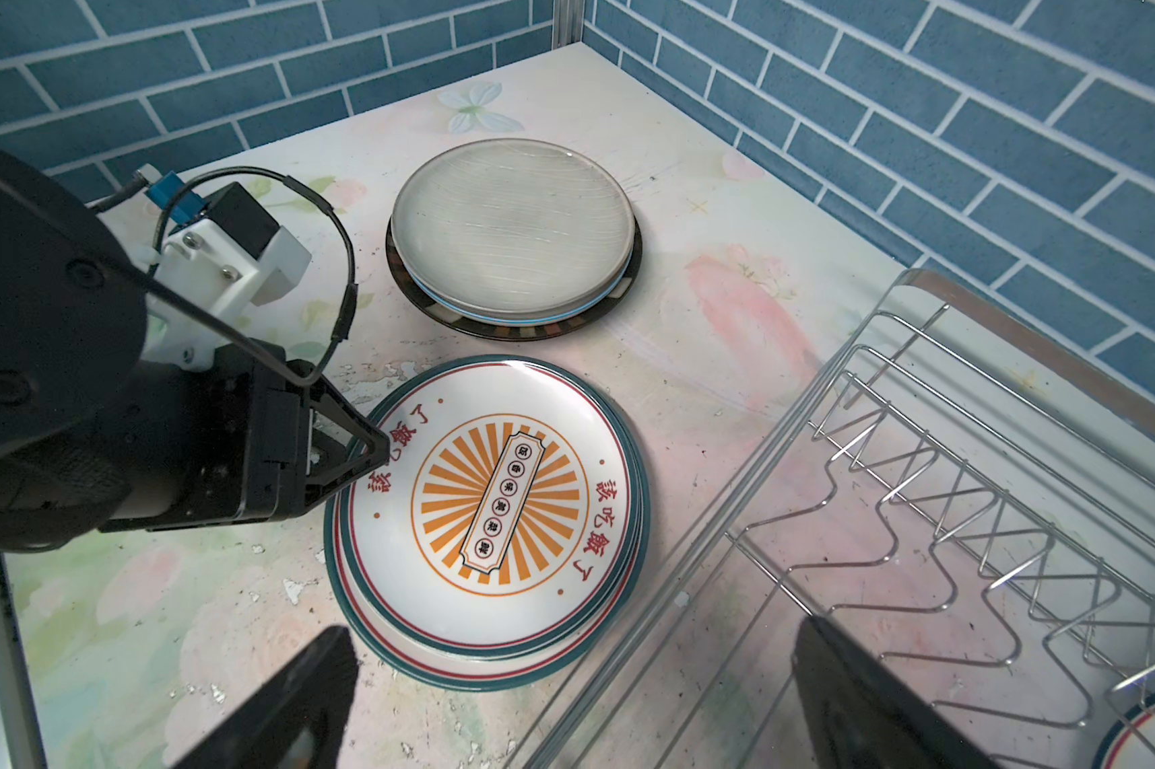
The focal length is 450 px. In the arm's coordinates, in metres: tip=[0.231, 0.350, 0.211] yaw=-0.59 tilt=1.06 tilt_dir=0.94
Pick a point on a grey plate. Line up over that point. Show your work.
Grey plate: pixel (512, 235)
Spot straight below the gripper: (536, 688)
Gap right in the image: about -0.031 m
Gap up in the image: about 0.316 m
Image right, in the arm's axes = (cos(yaw), sin(yaw)) = (cos(-0.59), sin(-0.59)) = (0.831, -0.556)
Image up, in the arm's axes = (-sin(yaw), cos(yaw)) = (0.556, 0.831)
Move = gap right * image right + gap up * image up = -0.031 * (0.831, -0.556) + 0.316 * (0.556, 0.831) = (0.150, 0.280) m
Target = tip + move = (0.231, 0.350) + (0.150, 0.280) = (0.381, 0.630) m
Length of the move = sqrt(0.150^2 + 0.280^2) = 0.318 m
Lined up already (within 0.02 m)? 0.318 >= 0.02, so no
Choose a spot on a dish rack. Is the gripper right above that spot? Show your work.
Dish rack: pixel (960, 485)
Spot straight below the gripper: (536, 688)
Gap right in the image: about 0.320 m
Gap up in the image: about 0.122 m
Image right, in the arm's axes = (cos(yaw), sin(yaw)) = (cos(-0.59), sin(-0.59)) = (0.831, -0.556)
Image up, in the arm's axes = (-sin(yaw), cos(yaw)) = (0.556, 0.831)
Move = gap right * image right + gap up * image up = 0.320 * (0.831, -0.556) + 0.122 * (0.556, 0.831) = (0.334, -0.077) m
Target = tip + move = (0.231, 0.350) + (0.334, -0.077) = (0.565, 0.273) m
Length of the move = sqrt(0.334^2 + (-0.077)^2) = 0.343 m
Lined up (within 0.02 m)? 0.343 >= 0.02, so no
